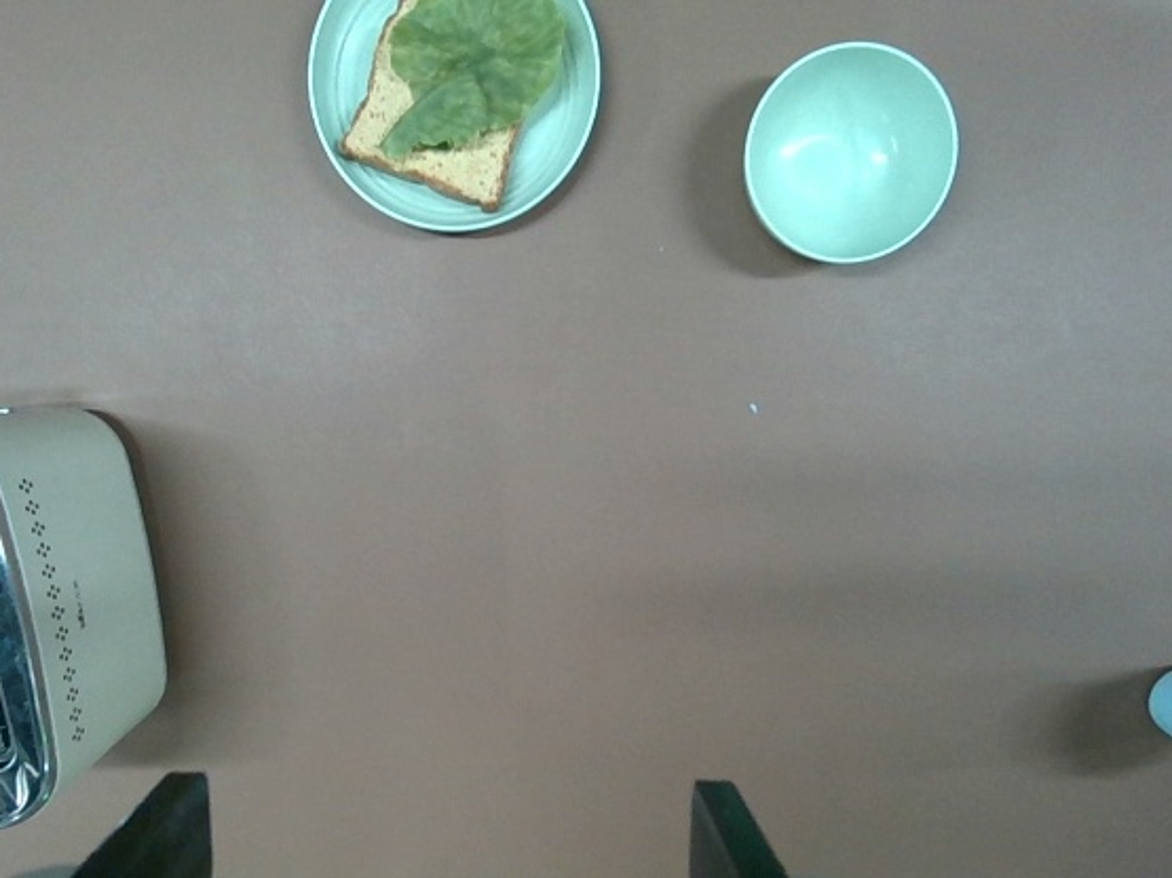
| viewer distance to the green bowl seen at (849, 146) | 557 millimetres |
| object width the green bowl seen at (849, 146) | 133 millimetres |
